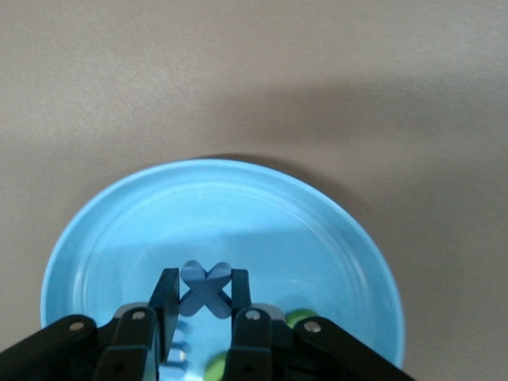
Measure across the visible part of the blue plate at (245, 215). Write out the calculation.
Physical span: about 17.1 cm
Edge pixels: (61, 235), (390, 271)
Apparent span = sqrt((390 - 61)^2 + (271 - 235)^2) = 331 px
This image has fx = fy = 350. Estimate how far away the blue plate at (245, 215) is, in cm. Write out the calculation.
Depth = focal length * physical span / apparent span = 350 * 17.1 / 331 = 18.1 cm
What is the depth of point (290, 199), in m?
0.186
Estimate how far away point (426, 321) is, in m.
0.203
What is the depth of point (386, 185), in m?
0.191
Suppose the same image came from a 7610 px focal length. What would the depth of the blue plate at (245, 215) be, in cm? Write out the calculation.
Depth = focal length * physical span / apparent span = 7610 * 17.1 / 331 = 393.1 cm
